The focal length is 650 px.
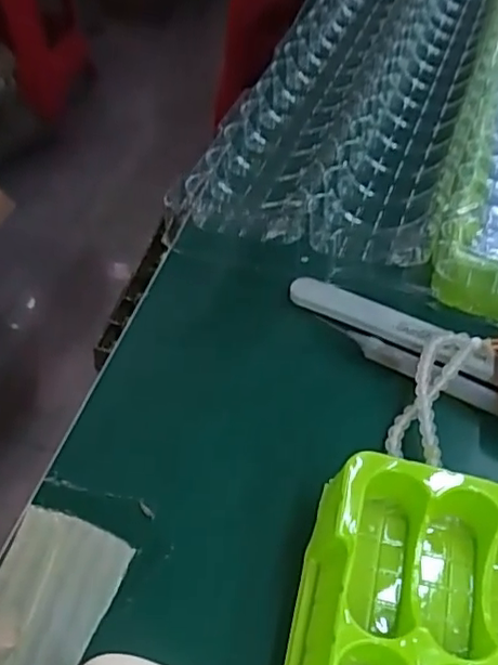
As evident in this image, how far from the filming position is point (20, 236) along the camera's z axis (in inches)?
71.32

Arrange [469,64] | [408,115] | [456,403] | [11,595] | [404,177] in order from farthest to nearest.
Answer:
[469,64] → [408,115] → [404,177] → [456,403] → [11,595]

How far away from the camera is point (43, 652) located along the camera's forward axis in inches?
9.71

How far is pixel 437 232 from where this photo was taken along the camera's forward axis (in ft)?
1.246

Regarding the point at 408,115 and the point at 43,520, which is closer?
the point at 43,520

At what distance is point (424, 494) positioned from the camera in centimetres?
27.0

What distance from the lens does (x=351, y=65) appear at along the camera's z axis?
0.561 meters

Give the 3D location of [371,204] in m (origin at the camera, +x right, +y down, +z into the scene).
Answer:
(0.077, -0.077, 0.424)

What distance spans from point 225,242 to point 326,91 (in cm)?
18.8

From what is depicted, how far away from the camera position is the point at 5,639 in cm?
25.1

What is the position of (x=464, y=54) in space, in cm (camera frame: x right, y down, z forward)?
(18.0, -22.6, 58.7)

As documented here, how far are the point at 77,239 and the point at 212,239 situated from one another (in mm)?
1464

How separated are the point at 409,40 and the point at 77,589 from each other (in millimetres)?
509

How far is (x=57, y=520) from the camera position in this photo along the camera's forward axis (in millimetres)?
295

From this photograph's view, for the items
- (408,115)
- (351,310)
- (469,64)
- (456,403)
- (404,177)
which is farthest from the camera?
(469,64)

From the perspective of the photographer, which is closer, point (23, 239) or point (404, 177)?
point (404, 177)

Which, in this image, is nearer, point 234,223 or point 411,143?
point 234,223

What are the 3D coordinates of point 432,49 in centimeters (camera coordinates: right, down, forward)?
(15.1, -22.7, 58.0)

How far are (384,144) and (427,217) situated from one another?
9.6 cm

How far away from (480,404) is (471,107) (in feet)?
0.854

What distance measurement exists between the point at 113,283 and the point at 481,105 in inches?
54.29

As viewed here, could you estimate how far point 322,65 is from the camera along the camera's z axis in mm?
563

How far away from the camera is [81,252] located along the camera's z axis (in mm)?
1793
